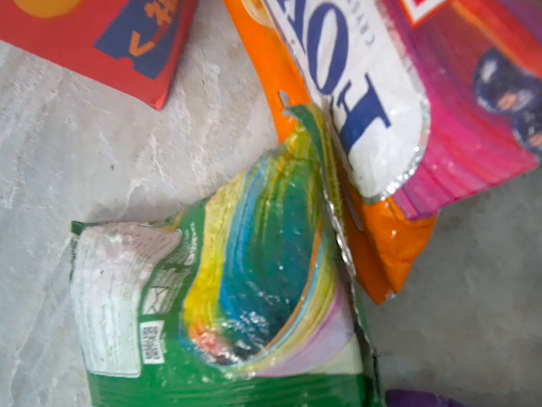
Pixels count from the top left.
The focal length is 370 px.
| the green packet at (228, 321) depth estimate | 9.9 centimetres. |
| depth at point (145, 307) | 12.1 centimetres. |
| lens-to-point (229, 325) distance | 9.9 centimetres. |
